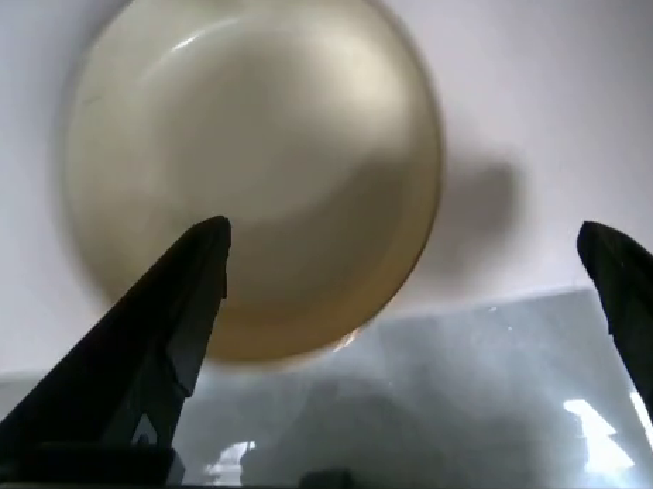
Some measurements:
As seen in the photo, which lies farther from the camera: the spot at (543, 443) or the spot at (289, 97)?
the spot at (543, 443)
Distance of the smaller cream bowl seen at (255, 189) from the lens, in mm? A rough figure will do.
194 millimetres
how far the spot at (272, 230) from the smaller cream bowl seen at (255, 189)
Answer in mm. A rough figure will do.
18 millimetres
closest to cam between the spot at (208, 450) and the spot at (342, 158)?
the spot at (342, 158)
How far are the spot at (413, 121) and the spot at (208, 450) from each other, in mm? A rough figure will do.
611 millimetres
